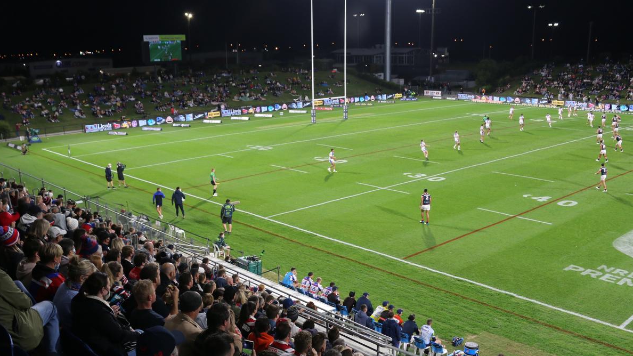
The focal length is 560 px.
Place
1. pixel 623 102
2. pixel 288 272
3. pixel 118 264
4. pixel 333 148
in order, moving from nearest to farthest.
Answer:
pixel 118 264 → pixel 288 272 → pixel 333 148 → pixel 623 102

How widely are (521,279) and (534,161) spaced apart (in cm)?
2056

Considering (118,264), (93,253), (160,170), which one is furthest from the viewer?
(160,170)

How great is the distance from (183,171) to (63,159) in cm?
1058

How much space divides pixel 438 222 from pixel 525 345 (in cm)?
1032

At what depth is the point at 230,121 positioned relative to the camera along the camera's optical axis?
6133 centimetres

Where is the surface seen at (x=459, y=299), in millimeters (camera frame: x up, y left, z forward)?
(-3659, -4301, 16809)

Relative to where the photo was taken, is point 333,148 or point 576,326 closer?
point 576,326

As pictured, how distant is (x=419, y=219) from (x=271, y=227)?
649 centimetres

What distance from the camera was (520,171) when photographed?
33.7m

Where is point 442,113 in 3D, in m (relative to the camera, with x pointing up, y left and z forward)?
(7.60, -14.79, 65.45)

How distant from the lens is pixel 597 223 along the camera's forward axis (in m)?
23.6

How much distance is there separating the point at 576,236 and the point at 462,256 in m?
5.13

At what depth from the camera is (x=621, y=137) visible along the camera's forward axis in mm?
46004

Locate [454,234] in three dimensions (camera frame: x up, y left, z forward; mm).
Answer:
(-2275, -5578, 22622)

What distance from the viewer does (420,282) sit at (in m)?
18.2

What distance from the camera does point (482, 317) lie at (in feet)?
51.4

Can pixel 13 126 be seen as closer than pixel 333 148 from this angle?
No

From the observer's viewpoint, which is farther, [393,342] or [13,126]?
[13,126]

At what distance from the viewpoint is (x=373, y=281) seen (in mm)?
18285

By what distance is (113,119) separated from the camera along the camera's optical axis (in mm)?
60632

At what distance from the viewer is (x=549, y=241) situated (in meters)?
21.4

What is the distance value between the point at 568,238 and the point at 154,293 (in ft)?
64.0
